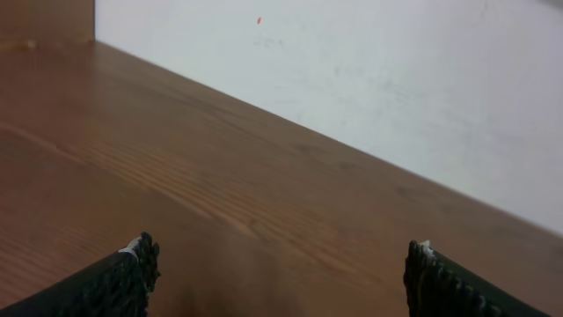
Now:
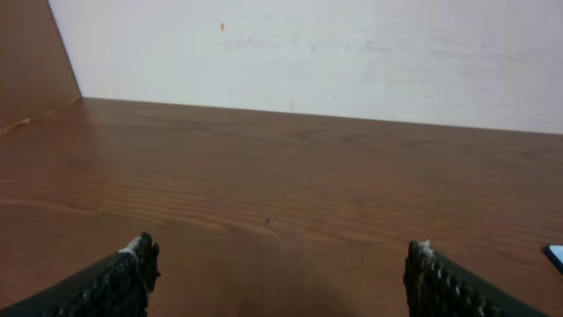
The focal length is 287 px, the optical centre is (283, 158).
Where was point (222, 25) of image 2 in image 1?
[258, 20]
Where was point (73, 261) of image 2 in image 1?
[48, 203]
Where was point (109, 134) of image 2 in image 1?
[115, 86]
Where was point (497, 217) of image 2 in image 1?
hidden
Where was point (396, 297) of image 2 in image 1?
out of view
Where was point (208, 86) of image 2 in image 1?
[225, 73]
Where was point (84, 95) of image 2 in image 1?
[97, 39]
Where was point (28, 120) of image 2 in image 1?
[33, 45]
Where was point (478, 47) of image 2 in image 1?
[485, 121]
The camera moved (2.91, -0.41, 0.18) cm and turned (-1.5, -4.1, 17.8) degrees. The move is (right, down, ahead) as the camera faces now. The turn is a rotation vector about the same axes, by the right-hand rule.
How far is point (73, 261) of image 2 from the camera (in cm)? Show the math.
In image 1: (48, 203)
Lens distortion: small
Without the rotation = (48, 203) rotated by (1.5, 4.1, -17.8) degrees = (103, 256)
Parallax in x = 103 − 73 = 30 px
Pixels from centre = 103 − 283 = -180 px
Depth = (focal length × move right − pixels from centre × move ahead) ÷ parallax = (287 × 2.91 − (-180) × 0.18) ÷ 30 = (835.17 − (-32.4)) ÷ 30 = 867.57 ÷ 30 = 28.9 cm
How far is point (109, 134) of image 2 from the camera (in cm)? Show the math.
In image 1: (115, 86)
Lens distortion: small
Without the rotation = (115, 86) rotated by (1.5, 4.1, -17.8) degrees = (126, 131)
Parallax in x = 126 − 109 = 17 px
Pixels from centre = 126 − 283 = -157 px
Depth = (focal length × move right − pixels from centre × move ahead) ÷ parallax = (287 × 2.91 − (-157) × 0.18) ÷ 17 = (835.17 − (-28.26)) ÷ 17 = 863.43 ÷ 17 = 50.8 cm
